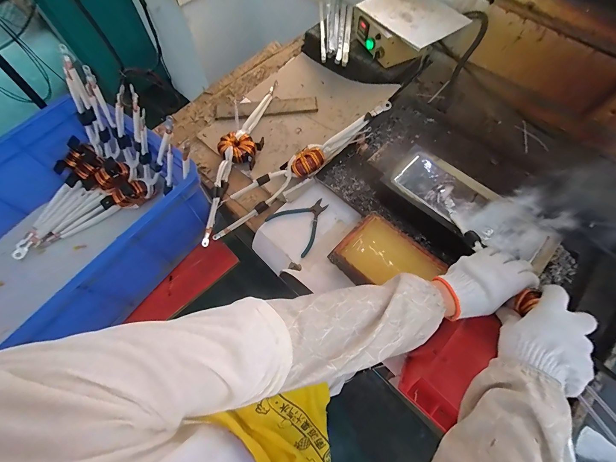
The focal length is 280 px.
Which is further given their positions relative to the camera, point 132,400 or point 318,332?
point 318,332

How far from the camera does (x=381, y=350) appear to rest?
32.6 centimetres

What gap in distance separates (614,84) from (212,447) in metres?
1.069

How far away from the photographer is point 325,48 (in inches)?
33.15

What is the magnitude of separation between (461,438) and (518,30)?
964 mm

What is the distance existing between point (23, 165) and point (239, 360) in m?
0.791

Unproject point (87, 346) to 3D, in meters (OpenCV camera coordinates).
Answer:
(-0.138, 0.073, 0.178)

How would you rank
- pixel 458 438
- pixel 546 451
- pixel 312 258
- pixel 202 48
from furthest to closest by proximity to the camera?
pixel 202 48 > pixel 312 258 > pixel 458 438 > pixel 546 451

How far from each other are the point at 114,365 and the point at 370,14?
3.229 ft

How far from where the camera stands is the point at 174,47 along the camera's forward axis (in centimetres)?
132.6

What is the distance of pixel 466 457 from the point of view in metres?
0.280

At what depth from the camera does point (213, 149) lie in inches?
32.35

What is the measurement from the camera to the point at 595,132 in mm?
749

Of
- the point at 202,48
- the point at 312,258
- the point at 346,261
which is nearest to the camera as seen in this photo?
the point at 346,261

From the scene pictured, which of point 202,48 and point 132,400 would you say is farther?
point 202,48

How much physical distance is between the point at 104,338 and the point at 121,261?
1.366 ft

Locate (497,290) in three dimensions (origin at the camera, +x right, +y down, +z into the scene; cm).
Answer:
(25.8, 8.2, 38.6)

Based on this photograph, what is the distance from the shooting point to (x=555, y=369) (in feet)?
0.980

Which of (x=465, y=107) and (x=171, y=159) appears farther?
(x=465, y=107)

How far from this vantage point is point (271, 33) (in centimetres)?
153.6

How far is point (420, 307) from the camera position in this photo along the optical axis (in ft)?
1.124

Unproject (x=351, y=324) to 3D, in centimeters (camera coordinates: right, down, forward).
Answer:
(4.8, 10.4, 31.5)

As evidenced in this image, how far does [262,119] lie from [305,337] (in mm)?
712
